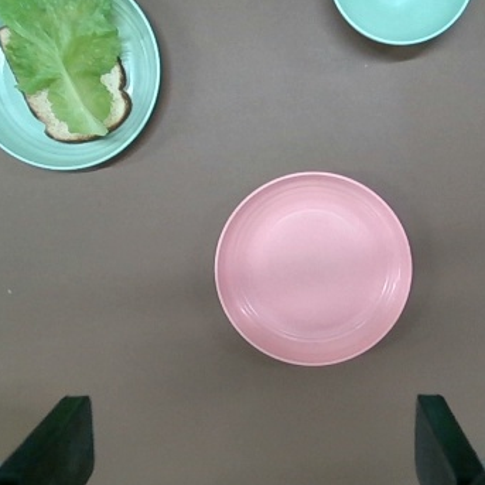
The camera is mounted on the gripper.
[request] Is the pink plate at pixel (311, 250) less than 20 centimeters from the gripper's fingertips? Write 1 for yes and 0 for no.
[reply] 0
